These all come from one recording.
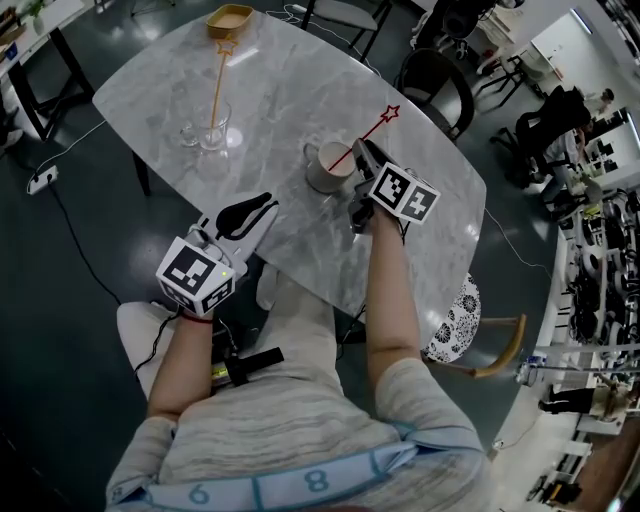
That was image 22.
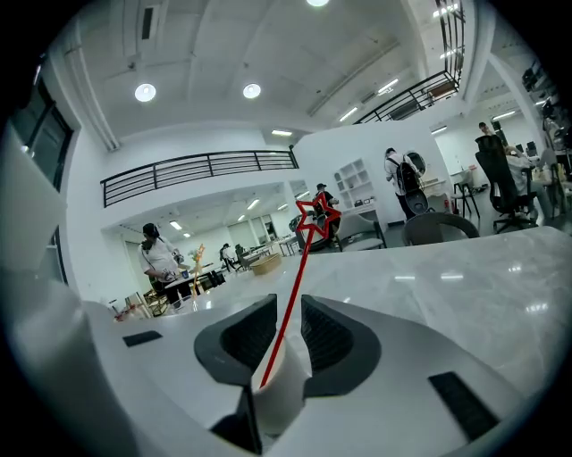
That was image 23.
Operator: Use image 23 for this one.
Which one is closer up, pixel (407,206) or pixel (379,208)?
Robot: Pixel (407,206)
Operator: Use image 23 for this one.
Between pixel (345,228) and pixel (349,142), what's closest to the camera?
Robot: Pixel (345,228)
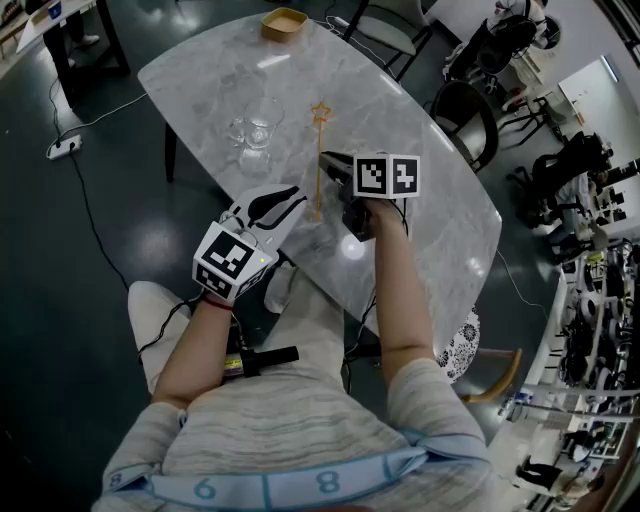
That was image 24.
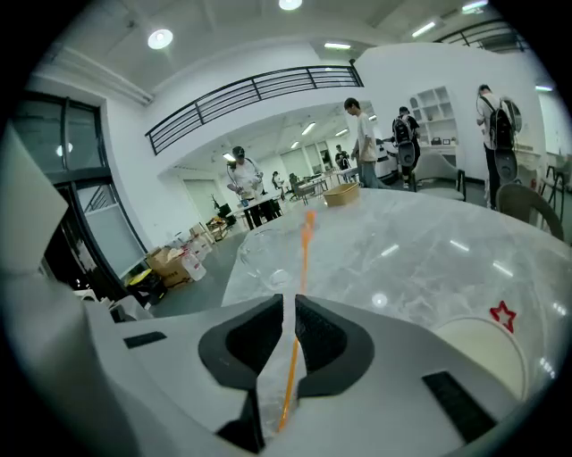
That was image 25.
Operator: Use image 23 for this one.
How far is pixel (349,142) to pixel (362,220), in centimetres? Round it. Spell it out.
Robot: Two hundred sixty-eight centimetres
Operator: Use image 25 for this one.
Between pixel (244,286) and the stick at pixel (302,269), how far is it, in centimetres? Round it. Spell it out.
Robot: Fourteen centimetres
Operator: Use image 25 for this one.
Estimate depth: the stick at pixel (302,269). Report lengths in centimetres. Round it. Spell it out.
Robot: Twenty-eight centimetres
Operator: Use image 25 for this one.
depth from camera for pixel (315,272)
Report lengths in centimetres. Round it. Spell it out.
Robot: Twenty-six centimetres
